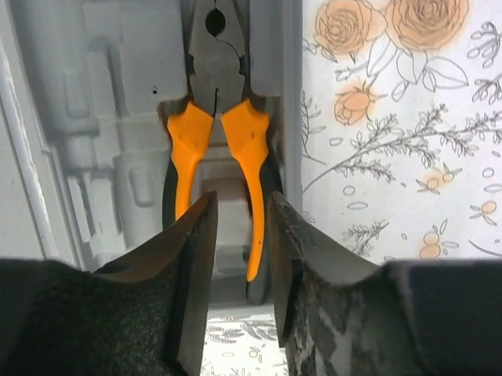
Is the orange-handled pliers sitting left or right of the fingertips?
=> left
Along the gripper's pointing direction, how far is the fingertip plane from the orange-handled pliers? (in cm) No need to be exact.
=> 5 centimeters
